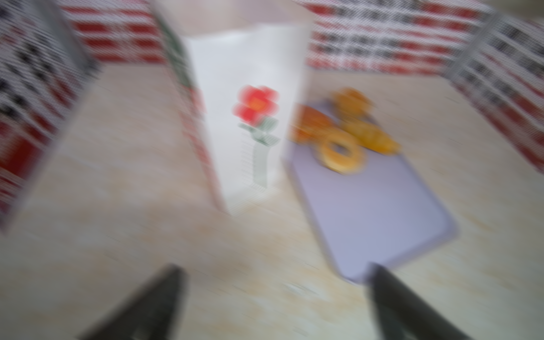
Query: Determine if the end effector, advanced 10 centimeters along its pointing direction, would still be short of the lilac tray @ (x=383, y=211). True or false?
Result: true
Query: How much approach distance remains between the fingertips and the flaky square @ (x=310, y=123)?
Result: roughly 35.1 centimeters
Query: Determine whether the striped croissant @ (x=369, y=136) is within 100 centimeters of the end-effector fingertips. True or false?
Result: true
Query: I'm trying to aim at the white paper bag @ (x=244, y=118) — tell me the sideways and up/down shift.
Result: left by 2.9 centimeters / up by 4.5 centimeters
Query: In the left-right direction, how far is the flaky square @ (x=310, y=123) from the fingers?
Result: right by 8.1 centimeters
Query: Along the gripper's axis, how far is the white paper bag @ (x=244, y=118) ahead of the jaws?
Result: roughly 12.5 centimeters
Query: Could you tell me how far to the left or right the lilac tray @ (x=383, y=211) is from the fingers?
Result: right by 21.0 centimeters
